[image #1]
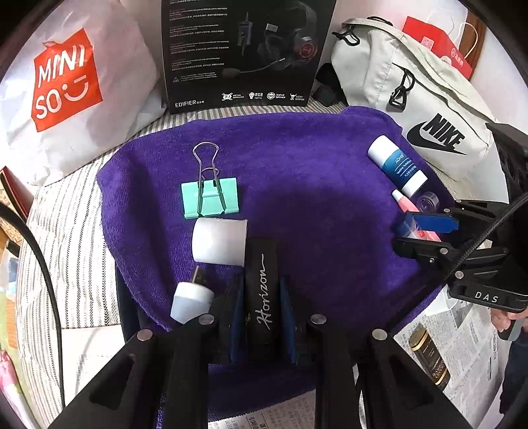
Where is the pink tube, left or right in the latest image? right
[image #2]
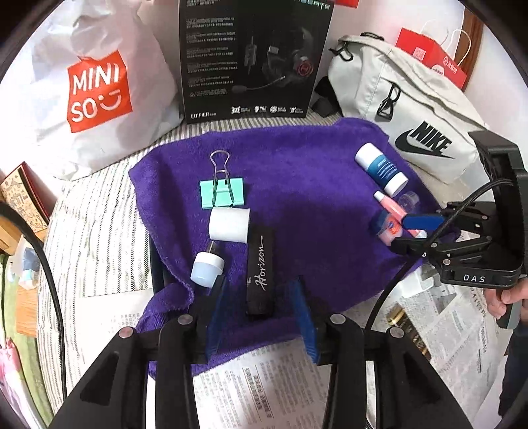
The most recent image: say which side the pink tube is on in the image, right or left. right
